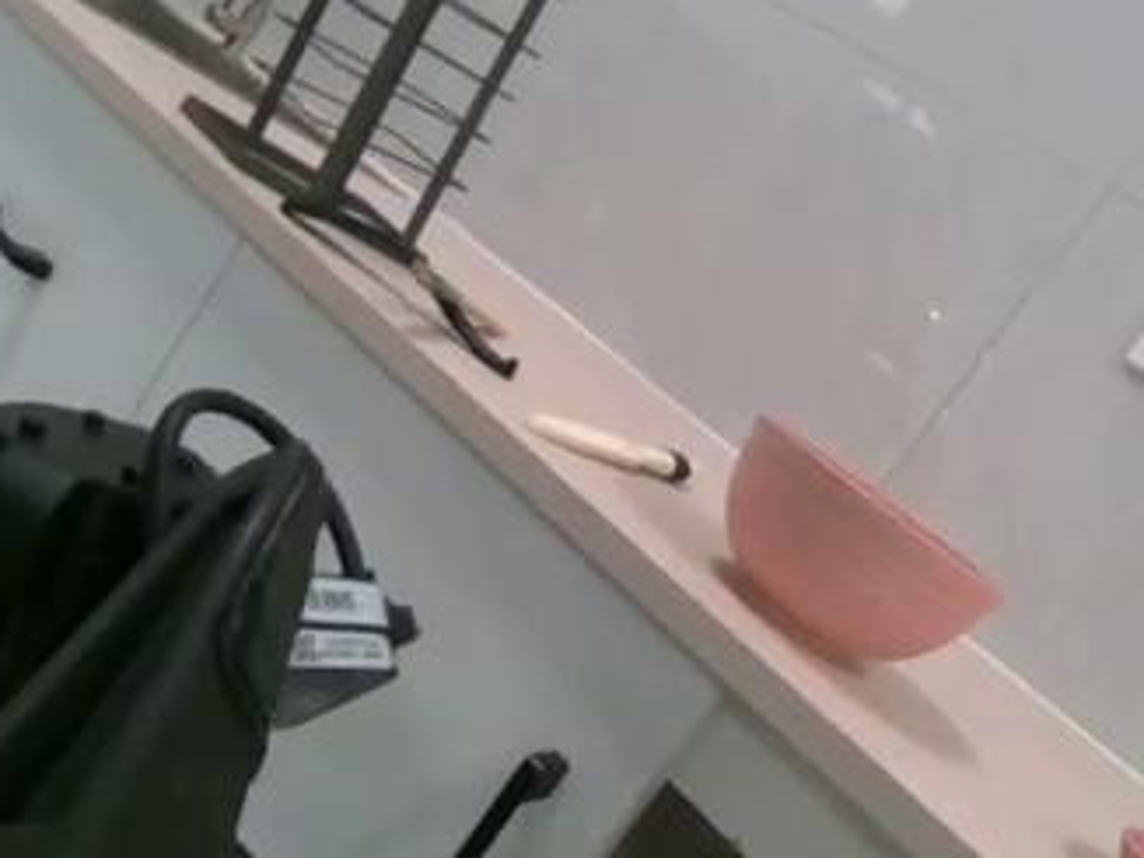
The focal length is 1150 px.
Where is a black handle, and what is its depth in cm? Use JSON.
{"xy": [544, 768], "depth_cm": 47.7}
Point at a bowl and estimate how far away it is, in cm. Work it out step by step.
Pixel: (872, 590)
Edge pixels: (731, 484), (944, 644)
Span in pixels = sqrt((944 - 731)^2 + (644 - 484)^2) = 266 px
Actual span ≈ 11.9 cm
Depth = focal length * actual span / span in pixels = 1150 * 11.9 / 266 = 51.4 cm
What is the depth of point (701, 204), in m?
1.188
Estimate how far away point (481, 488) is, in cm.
52.5
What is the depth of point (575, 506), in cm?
48.4
